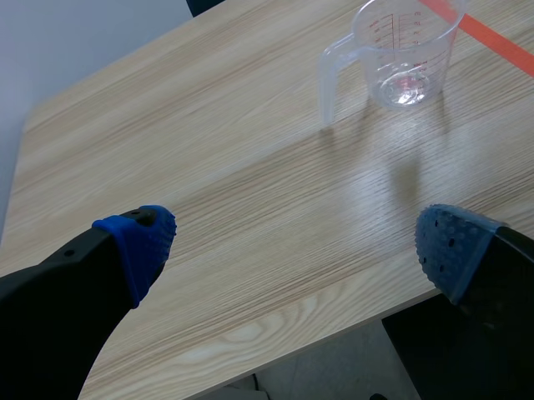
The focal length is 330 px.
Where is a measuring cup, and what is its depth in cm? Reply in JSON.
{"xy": [401, 39], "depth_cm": 33.8}
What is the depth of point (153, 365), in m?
0.290
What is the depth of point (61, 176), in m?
0.477
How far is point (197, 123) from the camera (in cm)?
43.8
